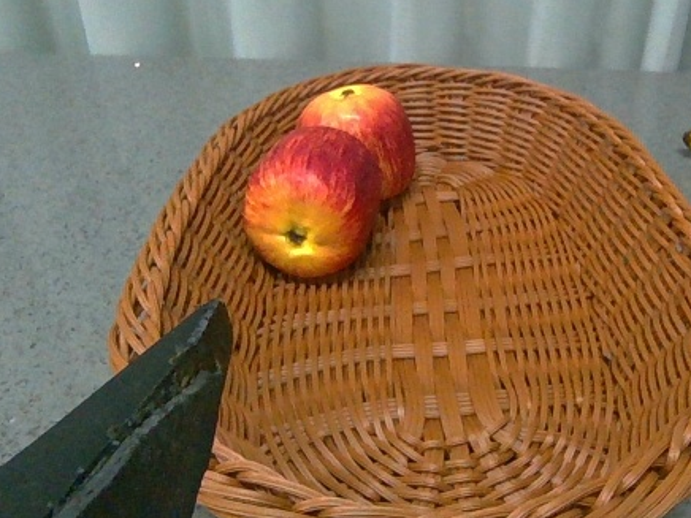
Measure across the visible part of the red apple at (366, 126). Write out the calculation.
Actual size ≈ 6.8 cm
Edge pixels: (326, 92), (414, 168)
Apparent size = √((414 − 326)² + (168 − 92)²) = 116 px
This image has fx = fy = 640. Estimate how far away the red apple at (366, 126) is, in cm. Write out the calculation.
Distance from the camera = focal length × actual size ÷ apparent size = 640 × 6.8 ÷ 116 = 37.5 cm
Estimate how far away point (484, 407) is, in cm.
25.8
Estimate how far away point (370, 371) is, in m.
0.28
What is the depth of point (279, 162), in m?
0.30
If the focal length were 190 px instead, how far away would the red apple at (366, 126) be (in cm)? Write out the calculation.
Distance from the camera = focal length × actual size ÷ apparent size = 190 × 6.8 ÷ 116 = 11.1 cm
